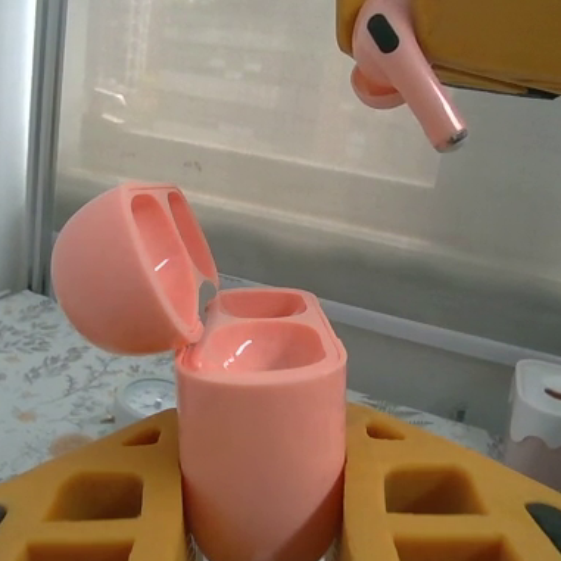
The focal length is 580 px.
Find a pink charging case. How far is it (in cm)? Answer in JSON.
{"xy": [255, 474], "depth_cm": 6.4}
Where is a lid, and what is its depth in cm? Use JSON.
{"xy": [131, 256], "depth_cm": 6.2}
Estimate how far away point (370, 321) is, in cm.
79.9
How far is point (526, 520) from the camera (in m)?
0.058
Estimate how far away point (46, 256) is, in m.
0.874
